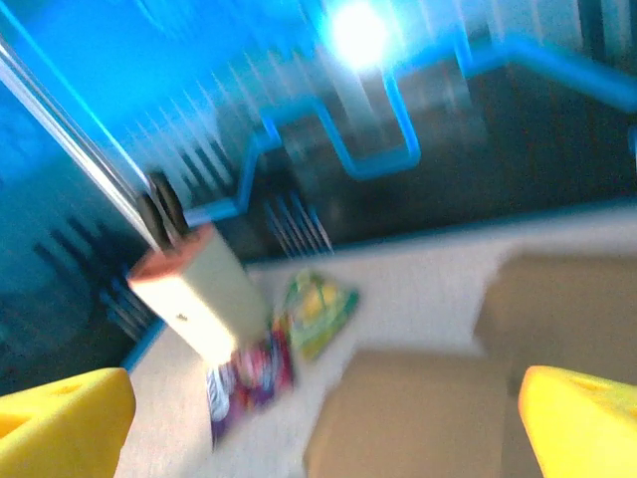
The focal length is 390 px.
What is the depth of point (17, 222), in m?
0.728
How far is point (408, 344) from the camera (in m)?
0.524
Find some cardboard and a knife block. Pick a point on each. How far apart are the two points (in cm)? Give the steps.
Cardboard: pixel (405, 413), depth ≈ 44.9 cm
Knife block: pixel (195, 286), depth ≈ 58.3 cm
Offset in the image plane ≈ 31.5 cm
Depth offset = 58.3 - 44.9 = 13.4 cm
Total distance = √(offset in the image plane² + depth offset²) = √(31.5² + 13.4²) = 34.2 cm
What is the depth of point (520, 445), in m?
0.369
